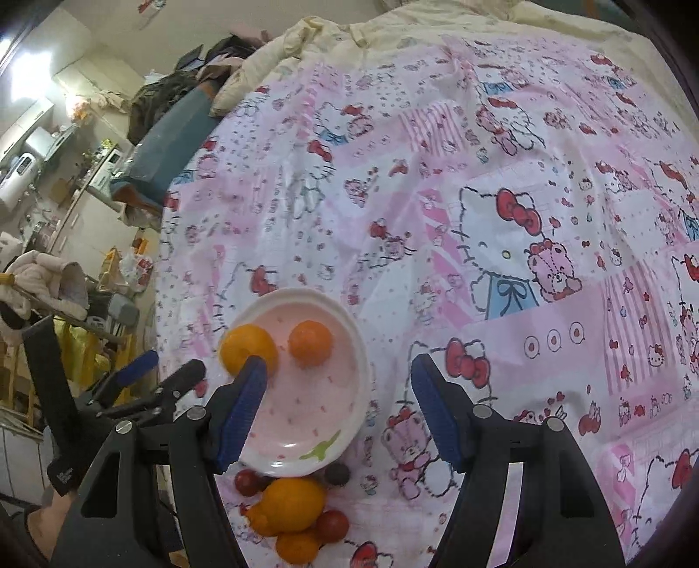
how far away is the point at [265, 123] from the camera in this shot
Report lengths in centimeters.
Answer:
47.4 centimetres
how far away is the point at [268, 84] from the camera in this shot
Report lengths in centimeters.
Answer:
50.8 centimetres
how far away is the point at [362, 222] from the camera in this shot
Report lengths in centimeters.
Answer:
30.9 centimetres
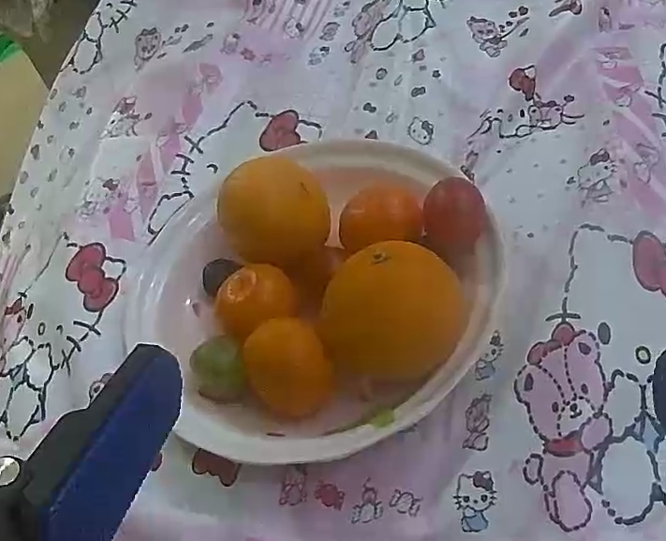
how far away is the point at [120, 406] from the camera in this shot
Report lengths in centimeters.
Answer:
9.6 centimetres
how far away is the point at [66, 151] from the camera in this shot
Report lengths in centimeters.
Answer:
47.2 centimetres
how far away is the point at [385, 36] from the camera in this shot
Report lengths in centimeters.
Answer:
39.9 centimetres
